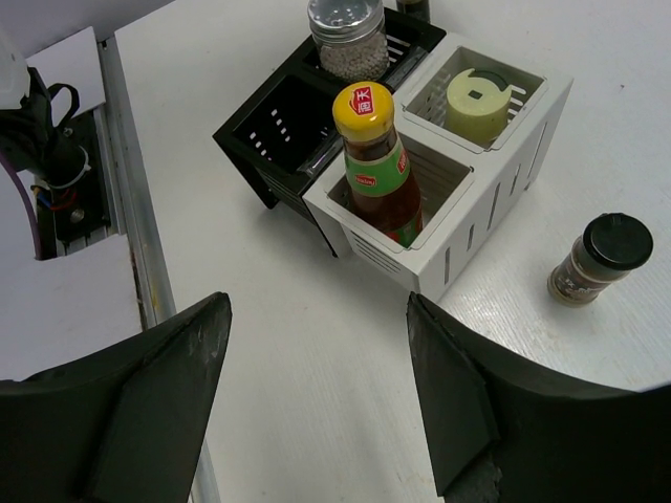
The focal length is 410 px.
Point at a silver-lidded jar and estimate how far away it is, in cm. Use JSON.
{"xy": [348, 26], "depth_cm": 30.1}
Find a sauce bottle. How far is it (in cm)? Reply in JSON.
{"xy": [385, 198], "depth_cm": 27.0}
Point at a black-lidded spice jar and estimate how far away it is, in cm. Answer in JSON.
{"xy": [613, 246], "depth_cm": 26.9}
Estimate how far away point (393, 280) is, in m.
0.40
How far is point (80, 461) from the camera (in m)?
0.07
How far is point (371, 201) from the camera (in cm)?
27.2
